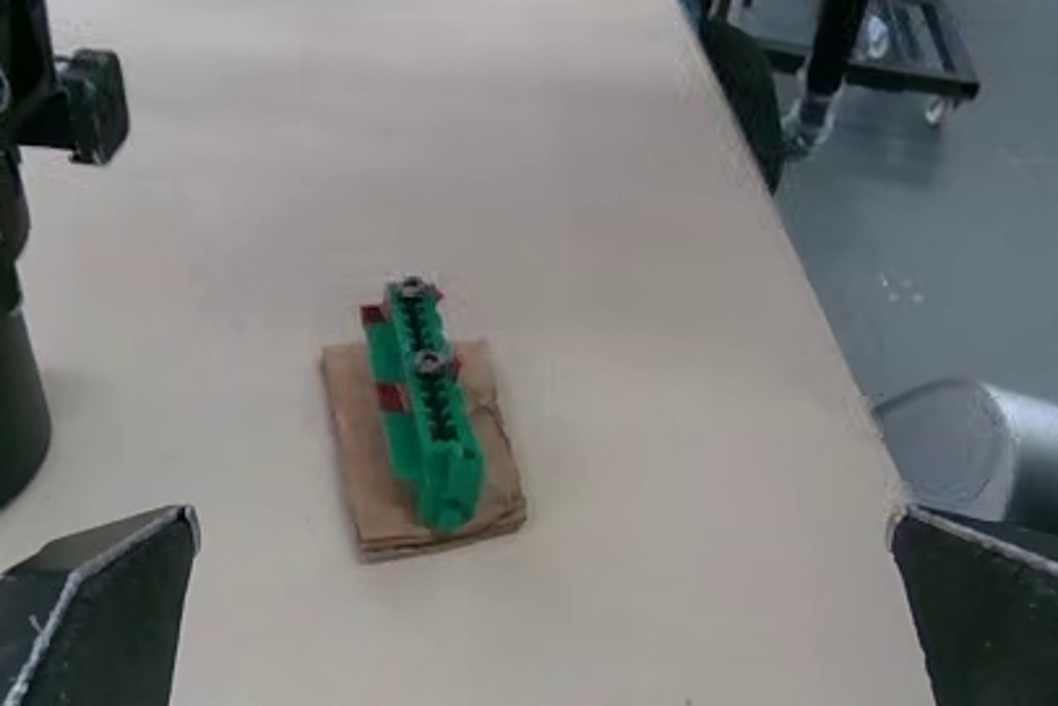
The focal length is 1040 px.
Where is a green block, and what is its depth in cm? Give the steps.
Pixel: (433, 451)
Edge pixels: (380, 417), (461, 395)
Span in pixels = √((461 − 380)² + (417 − 395)²) = 84 px
True span ≈ 1.3 cm
Distance = focal length × true span / span in pixels = 1040 × 1.3 / 84 = 16.1 cm
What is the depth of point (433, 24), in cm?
31.6
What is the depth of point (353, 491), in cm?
16.3
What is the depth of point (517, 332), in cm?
20.3
